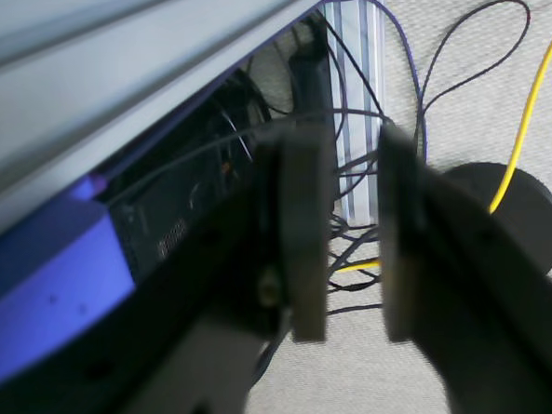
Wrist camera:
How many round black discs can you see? There is one round black disc.
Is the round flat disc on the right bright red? No, the disc is black.
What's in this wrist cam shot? A blurry dark gripper over a light grey textured surface, with tangled dark wires, a yellow cable, a black disc, silvery metal profiles and a blue-purple part on the left.
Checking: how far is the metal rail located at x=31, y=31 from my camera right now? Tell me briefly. Somewhere near 15.8 centimeters.
